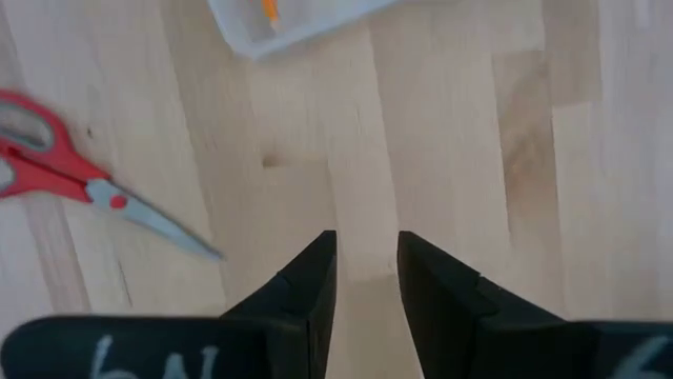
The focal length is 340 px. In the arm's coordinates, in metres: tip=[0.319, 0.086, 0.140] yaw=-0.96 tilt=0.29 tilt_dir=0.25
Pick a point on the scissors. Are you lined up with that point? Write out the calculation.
Scissors: pixel (63, 174)
Going straight down, the gripper lands at: (330, 198)
Offset right in the image ≈ -0.179 m
Offset up in the image ≈ 0.018 m
Image right, in the arm's axes = (cos(yaw), sin(yaw)) = (cos(-0.96), sin(-0.96)) = (0.574, -0.819)
Image up, in the arm's axes = (-sin(yaw), cos(yaw)) = (0.819, 0.574)
Move = offset right × image right + offset up × image up = -0.179 × (0.574, -0.819) + 0.018 × (0.819, 0.574) = (-0.088, 0.157) m
New position = tip + move = (0.319, 0.086) + (-0.088, 0.157) = (0.231, 0.243) m
Length of the move = √((-0.088)² + 0.157²) = 0.180 m
Lined up (within 0.02 m)? 0.180 ≥ 0.02, so no
